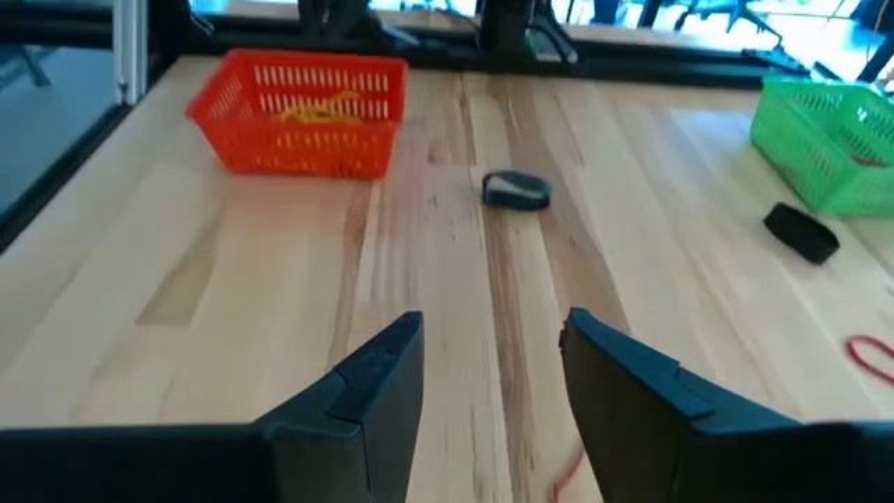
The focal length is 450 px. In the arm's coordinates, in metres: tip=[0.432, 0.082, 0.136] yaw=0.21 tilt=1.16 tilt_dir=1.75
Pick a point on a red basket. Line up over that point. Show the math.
Red basket: at (268, 83)
Going straight down, the gripper lands: below the picture
Error right in the picture ≈ -0.170 m
Error up in the picture ≈ 0.326 m
Picture right, in the arm's axes = (cos(yaw), sin(yaw)) = (cos(0.21), sin(0.21)) = (0.978, 0.208)
Picture up, in the arm's axes = (-sin(yaw), cos(yaw)) = (-0.208, 0.978)
Move = error right * picture right + error up * picture up = -0.170 * (0.978, 0.208) + 0.326 * (-0.208, 0.978) = (-0.234, 0.283) m
Goal = tip + move = (0.432, 0.082) + (-0.234, 0.283) = (0.198, 0.365) m
Length of the move = sqrt((-0.234)^2 + 0.283^2) = 0.367 m
Lined up before moving (within 0.02 m)? 0.367 >= 0.02, so no
